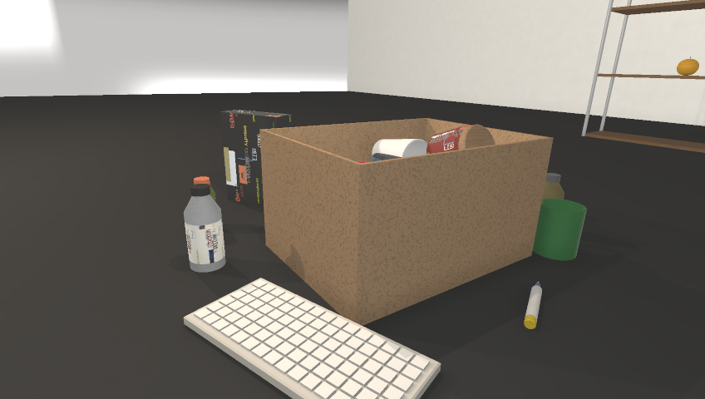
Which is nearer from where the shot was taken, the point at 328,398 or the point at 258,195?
the point at 328,398

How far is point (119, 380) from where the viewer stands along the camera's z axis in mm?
420

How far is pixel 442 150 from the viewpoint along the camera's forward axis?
0.683 metres

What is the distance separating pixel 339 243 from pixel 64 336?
36.0 centimetres

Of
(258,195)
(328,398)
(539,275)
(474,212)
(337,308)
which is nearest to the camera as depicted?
(328,398)

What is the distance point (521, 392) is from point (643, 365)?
168mm

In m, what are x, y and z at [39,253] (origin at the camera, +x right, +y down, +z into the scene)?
(-0.557, 0.095, 0.695)

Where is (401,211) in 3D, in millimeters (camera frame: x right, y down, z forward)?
(63, 15, 501)

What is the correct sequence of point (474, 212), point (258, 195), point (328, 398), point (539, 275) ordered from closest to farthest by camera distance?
point (328, 398) < point (474, 212) < point (539, 275) < point (258, 195)

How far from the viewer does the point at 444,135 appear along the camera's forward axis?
0.694 metres

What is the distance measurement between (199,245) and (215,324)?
0.179 meters

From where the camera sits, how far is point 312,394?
390 mm

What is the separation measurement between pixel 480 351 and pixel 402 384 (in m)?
0.129

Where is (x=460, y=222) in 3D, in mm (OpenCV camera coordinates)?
(161, 34, 578)

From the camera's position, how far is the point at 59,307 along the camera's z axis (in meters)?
0.541

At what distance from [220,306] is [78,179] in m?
0.890

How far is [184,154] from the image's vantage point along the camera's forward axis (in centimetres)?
149.0

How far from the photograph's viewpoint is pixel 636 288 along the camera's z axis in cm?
62.5

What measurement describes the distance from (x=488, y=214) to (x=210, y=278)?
0.452 meters

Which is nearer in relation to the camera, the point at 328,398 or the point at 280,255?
the point at 328,398

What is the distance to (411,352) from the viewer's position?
44.6 centimetres

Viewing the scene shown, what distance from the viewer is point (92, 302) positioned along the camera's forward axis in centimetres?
55.6
